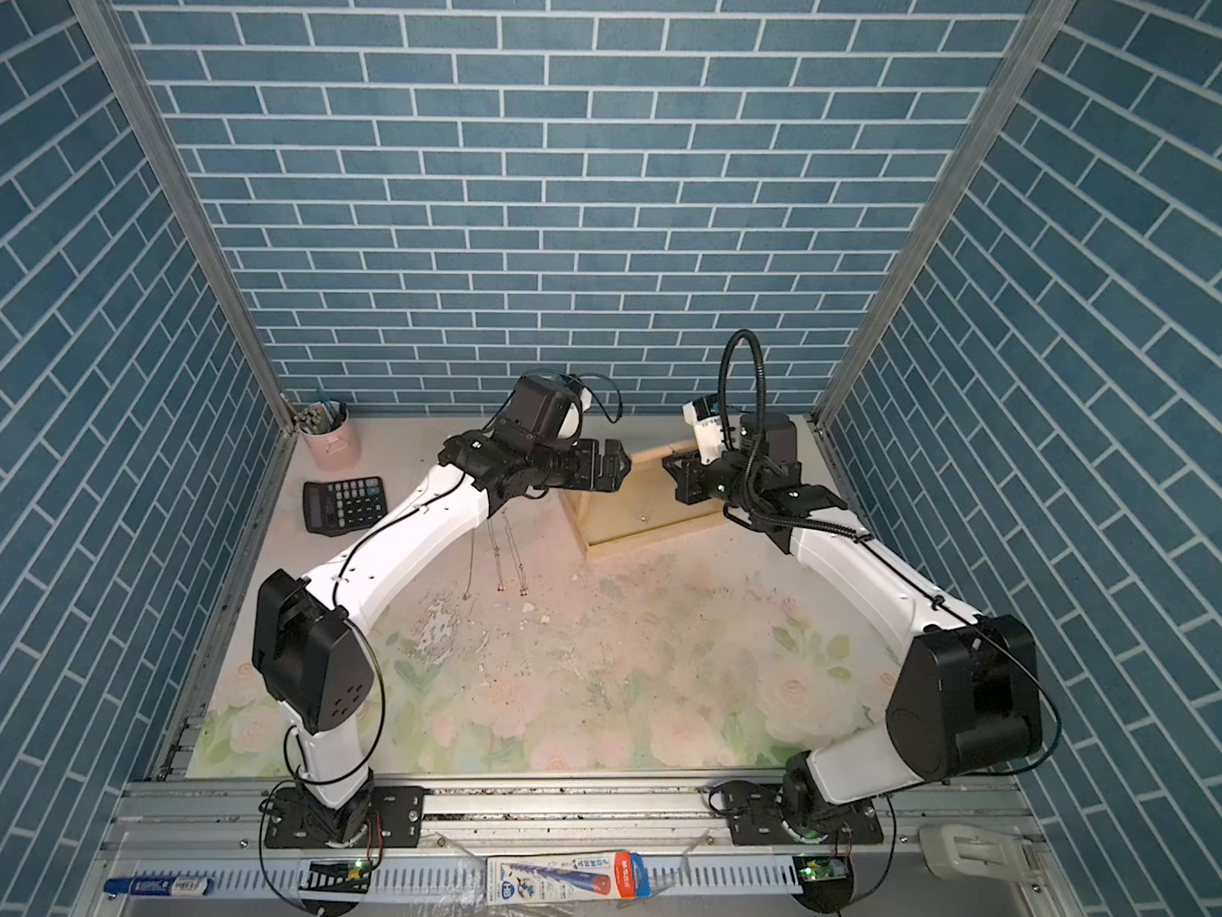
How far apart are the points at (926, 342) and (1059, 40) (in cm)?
41.0
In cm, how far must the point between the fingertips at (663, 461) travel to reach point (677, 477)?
4.7
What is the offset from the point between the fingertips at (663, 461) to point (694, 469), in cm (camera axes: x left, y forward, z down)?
-1.9, -10.4, 1.3
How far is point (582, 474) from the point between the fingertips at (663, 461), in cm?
22.1
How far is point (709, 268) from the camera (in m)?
0.997
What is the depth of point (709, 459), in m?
0.780
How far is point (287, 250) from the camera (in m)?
0.967
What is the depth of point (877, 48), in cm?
75.0
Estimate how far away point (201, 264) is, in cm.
95.4
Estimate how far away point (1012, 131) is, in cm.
79.3
